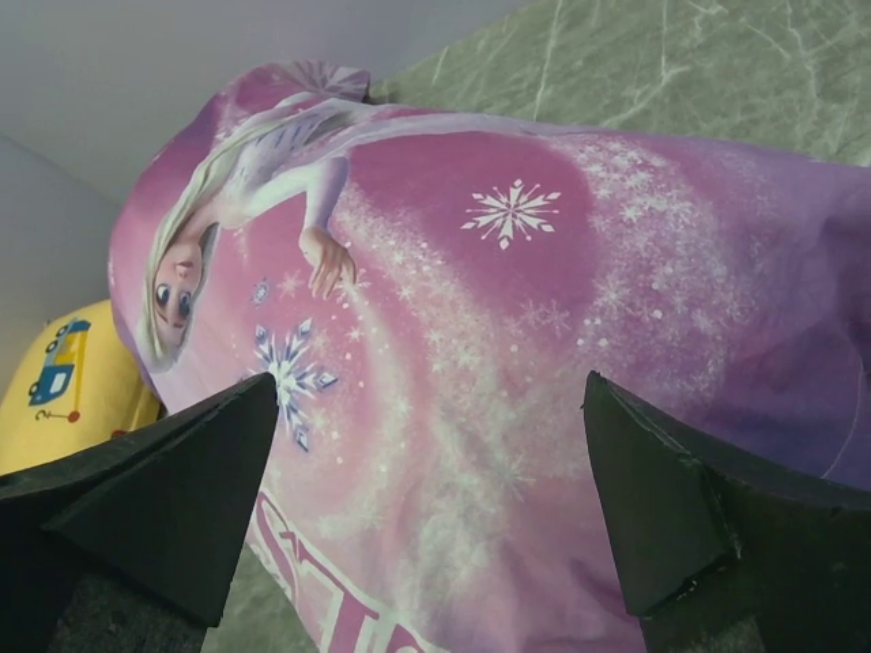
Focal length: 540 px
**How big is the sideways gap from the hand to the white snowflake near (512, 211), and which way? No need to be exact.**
33 millimetres to the right

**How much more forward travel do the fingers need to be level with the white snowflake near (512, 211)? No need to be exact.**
108 millimetres

